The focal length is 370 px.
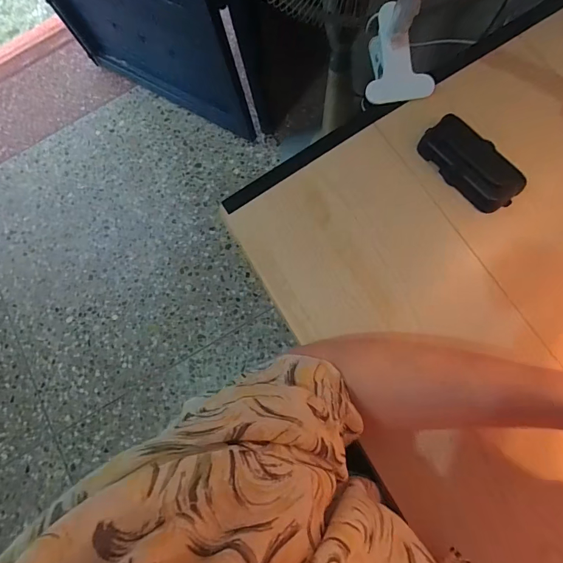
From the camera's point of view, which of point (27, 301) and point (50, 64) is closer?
point (27, 301)

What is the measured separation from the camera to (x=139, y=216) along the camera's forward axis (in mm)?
1257

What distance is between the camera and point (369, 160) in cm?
39.8

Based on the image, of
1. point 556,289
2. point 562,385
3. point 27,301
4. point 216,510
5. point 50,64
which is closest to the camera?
point 216,510

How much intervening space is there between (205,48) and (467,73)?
827 mm

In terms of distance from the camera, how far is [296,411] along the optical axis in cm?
22.4

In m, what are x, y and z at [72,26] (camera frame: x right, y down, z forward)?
(-0.737, -0.900, 1.314)

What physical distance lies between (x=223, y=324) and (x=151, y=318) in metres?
0.232

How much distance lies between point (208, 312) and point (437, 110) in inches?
34.99

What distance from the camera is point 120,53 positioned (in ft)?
4.416

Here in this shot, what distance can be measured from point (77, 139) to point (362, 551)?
155.7 centimetres

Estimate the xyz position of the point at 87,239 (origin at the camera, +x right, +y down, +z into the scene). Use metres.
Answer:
(-0.657, -0.143, 1.261)

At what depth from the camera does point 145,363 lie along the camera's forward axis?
3.702ft

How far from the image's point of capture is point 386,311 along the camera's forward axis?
368 millimetres

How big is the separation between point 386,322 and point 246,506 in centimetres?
24.2

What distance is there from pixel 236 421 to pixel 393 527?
14.4cm

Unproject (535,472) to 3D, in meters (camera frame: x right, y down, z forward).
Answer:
(0.225, 0.170, 0.331)

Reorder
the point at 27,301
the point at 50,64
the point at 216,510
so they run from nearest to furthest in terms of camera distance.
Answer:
the point at 216,510
the point at 27,301
the point at 50,64

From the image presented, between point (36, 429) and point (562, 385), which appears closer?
point (562, 385)

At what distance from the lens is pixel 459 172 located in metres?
0.375

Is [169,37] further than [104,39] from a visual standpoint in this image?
No

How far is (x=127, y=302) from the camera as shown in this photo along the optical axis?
46.44 inches

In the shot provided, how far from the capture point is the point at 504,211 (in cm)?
37.6
